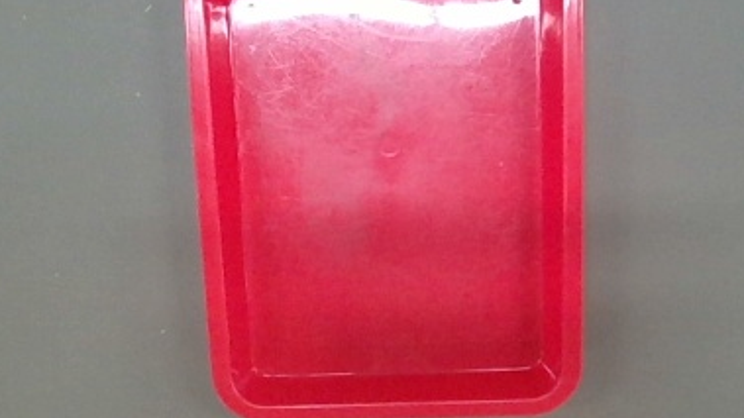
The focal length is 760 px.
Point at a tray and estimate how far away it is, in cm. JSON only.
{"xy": [387, 87], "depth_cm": 53.7}
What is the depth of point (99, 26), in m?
0.535
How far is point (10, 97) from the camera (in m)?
0.544
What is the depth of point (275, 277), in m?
0.559
